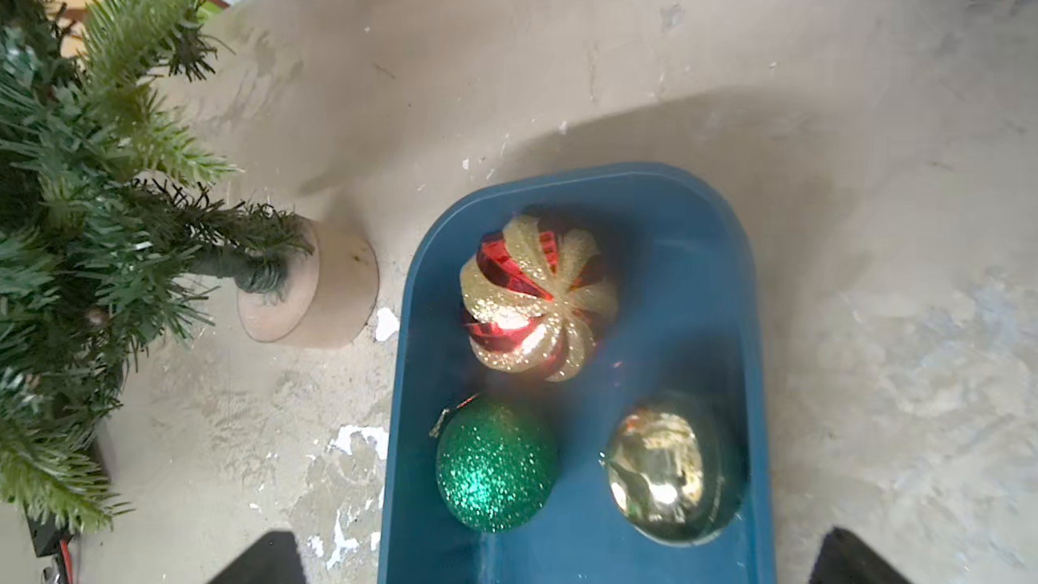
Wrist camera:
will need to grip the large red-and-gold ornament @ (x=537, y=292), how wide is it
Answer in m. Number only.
0.071
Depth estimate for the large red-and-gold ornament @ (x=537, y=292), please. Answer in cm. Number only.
22.8
